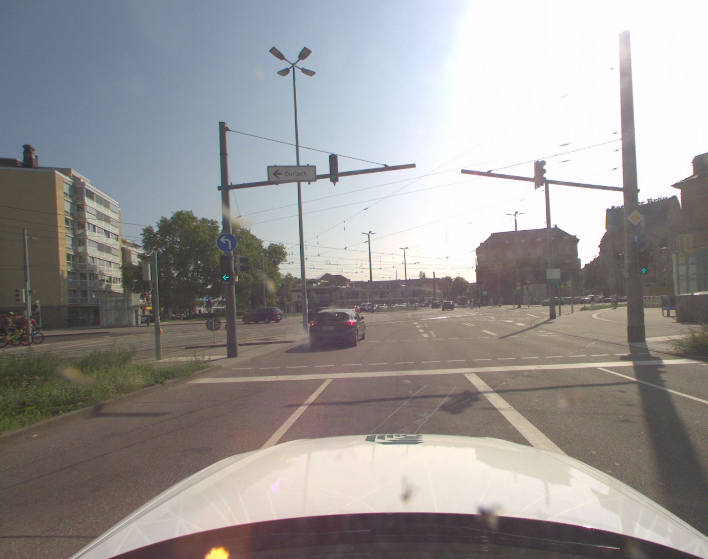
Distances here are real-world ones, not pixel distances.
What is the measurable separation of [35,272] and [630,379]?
230ft

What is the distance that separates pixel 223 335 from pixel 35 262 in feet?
165

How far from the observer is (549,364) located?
789cm

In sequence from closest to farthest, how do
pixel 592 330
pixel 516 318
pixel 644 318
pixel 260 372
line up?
pixel 260 372 → pixel 592 330 → pixel 644 318 → pixel 516 318

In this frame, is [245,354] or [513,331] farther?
[513,331]

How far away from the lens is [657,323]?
15.4 m

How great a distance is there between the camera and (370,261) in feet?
197

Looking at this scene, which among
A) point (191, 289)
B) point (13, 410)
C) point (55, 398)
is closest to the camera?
point (13, 410)

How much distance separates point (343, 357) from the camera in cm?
1031

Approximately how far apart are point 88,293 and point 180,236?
53.9 feet

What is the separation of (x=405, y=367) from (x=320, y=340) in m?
4.62

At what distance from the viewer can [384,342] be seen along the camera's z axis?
47.0 feet

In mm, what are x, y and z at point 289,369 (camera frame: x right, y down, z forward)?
(-1535, 2206, 8579)

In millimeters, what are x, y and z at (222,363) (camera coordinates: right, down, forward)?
(-3560, 2315, 9801)

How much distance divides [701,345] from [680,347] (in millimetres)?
557

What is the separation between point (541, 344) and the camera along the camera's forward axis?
11.5 metres

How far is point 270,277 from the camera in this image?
78.3 meters

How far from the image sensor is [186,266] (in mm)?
63586

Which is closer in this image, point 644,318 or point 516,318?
point 644,318

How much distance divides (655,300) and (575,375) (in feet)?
110

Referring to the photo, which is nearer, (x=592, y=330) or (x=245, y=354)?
(x=245, y=354)

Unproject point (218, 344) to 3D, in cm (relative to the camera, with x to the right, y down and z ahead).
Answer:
(-553, 274, 1494)

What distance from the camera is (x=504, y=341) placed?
12814mm
